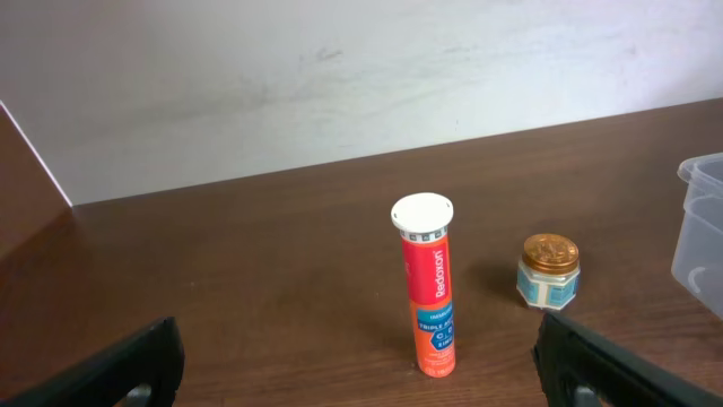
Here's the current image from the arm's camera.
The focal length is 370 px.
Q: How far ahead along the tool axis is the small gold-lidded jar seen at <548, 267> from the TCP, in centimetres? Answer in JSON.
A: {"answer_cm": 15.3}
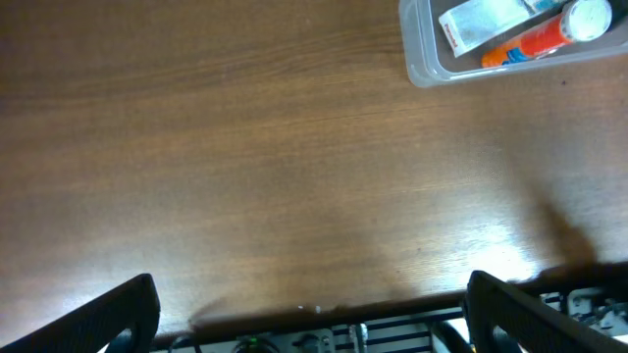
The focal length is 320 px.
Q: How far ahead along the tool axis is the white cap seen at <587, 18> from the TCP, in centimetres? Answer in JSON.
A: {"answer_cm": 21.8}
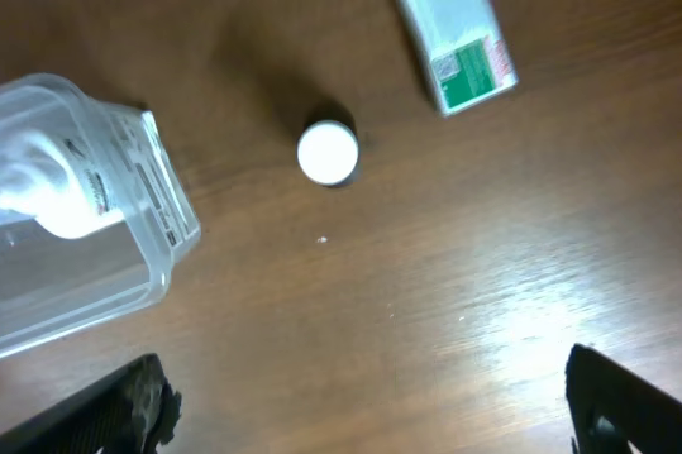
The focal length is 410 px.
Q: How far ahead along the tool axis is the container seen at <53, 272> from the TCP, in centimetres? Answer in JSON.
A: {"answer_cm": 21.4}
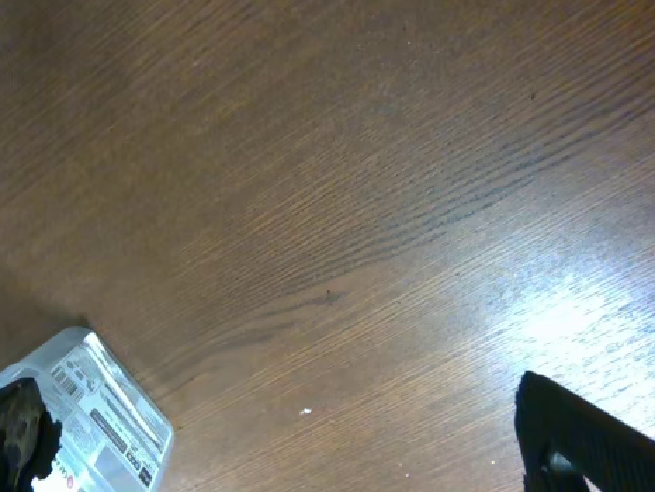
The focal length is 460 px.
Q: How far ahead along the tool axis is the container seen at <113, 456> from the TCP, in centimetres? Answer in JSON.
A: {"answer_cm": 10.7}
